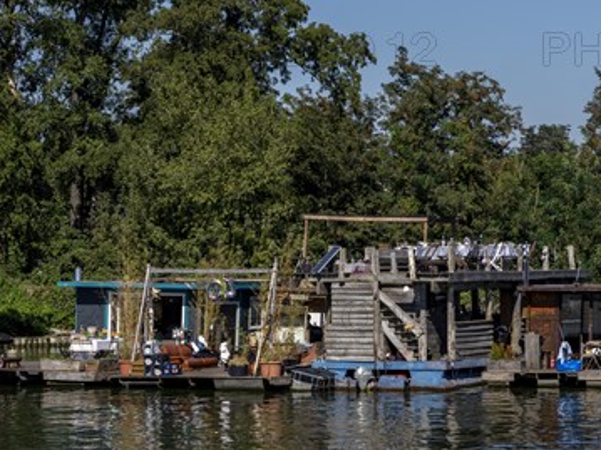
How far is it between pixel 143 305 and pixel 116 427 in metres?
10.2

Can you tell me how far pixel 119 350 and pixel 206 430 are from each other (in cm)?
1429

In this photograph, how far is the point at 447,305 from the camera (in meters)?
57.2

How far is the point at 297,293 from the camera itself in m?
61.6

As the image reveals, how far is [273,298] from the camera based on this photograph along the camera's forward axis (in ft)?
193

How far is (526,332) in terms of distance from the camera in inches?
2332

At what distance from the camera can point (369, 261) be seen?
59.2m

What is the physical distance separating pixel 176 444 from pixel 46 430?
16.7ft

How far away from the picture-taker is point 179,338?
6247 centimetres

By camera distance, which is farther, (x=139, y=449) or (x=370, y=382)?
(x=370, y=382)

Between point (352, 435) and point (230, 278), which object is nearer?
point (352, 435)

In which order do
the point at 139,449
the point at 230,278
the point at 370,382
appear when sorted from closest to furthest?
the point at 139,449 < the point at 370,382 < the point at 230,278

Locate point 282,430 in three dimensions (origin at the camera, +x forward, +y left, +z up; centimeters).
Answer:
(4752, 54, -607)

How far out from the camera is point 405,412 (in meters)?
51.6

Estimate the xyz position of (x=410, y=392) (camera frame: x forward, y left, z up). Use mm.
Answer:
(56369, -3872, -5872)

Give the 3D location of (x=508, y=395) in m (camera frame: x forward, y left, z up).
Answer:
(56.09, -7.26, -5.98)

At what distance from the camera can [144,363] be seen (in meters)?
57.7

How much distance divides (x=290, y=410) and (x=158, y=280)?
1670 cm

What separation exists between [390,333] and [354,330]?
1.31 meters

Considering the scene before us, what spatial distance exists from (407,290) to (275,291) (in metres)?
5.22

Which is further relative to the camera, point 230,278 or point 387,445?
point 230,278

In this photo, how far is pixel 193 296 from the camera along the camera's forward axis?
66.1m

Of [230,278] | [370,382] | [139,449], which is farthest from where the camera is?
[230,278]
